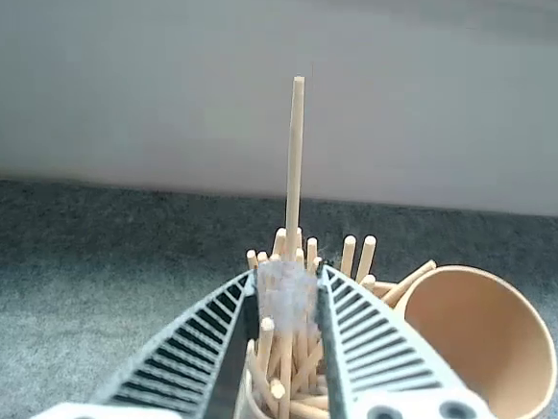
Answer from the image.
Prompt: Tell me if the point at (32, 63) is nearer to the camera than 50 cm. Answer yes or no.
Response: Yes.

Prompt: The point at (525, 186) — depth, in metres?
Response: 0.471 m.

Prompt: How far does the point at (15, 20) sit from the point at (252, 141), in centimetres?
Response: 20.3 cm.

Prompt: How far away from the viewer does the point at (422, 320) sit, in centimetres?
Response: 24.7 cm.

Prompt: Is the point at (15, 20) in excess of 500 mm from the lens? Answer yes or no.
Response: No.

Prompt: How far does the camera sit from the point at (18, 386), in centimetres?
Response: 32.2 cm.

